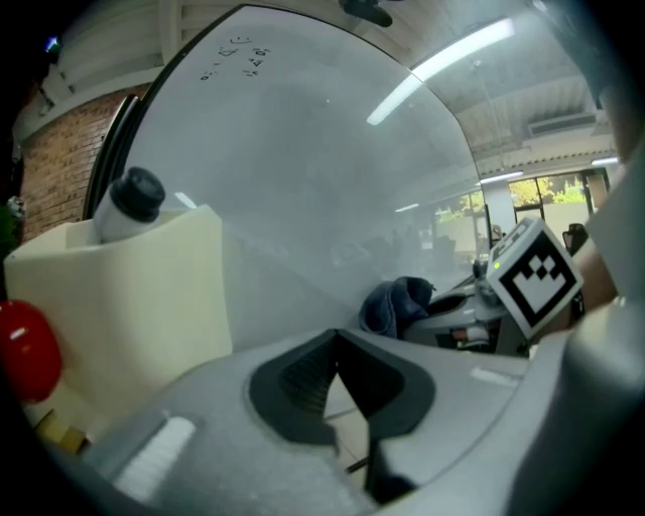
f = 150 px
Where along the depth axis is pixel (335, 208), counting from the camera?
Approximately 21.3 cm.
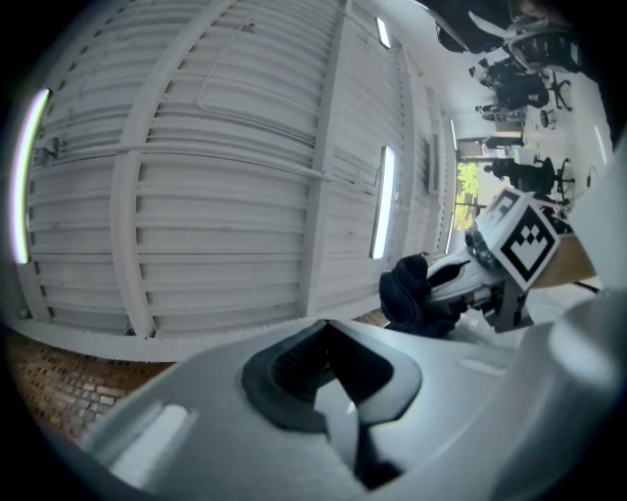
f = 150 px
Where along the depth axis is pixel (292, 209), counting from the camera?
Approximately 120.2 cm.
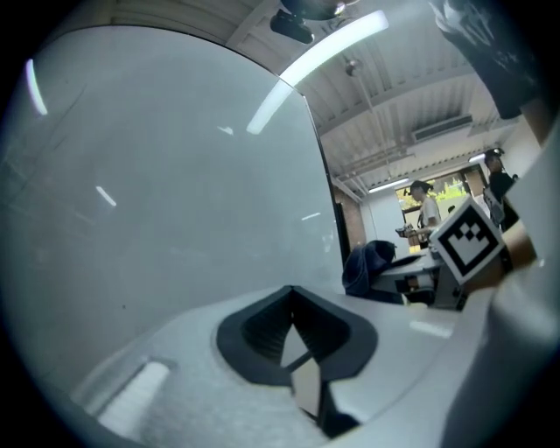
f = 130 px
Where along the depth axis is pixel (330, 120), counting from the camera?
Approximately 145.7 cm.
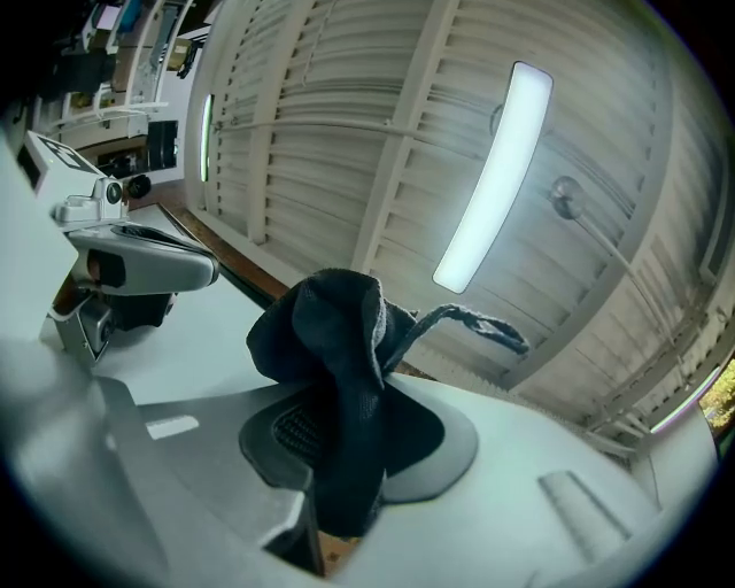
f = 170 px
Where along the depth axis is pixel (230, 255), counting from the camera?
Approximately 147.7 cm.
